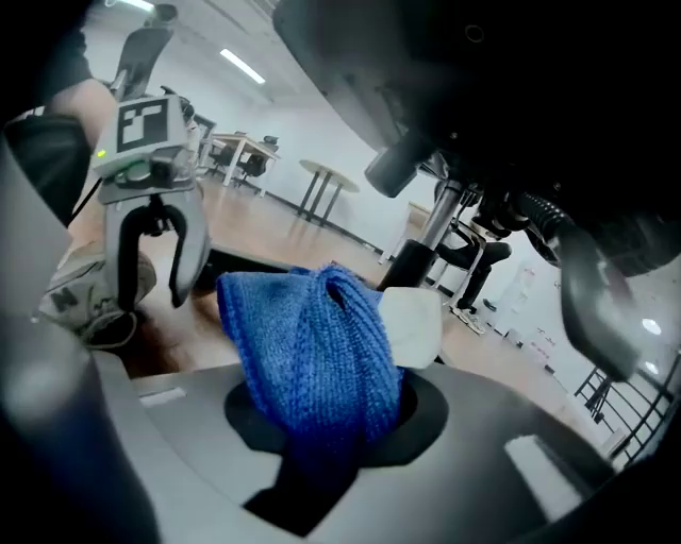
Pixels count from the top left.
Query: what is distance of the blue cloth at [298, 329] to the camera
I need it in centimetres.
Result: 6.4 cm
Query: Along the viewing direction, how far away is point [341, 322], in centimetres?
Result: 6.7 cm
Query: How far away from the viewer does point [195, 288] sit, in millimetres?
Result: 259 mm
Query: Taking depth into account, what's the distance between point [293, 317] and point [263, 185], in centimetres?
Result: 338.0 cm
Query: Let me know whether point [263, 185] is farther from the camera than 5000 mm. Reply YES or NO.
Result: NO
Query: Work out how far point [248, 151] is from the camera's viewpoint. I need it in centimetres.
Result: 227.4 cm
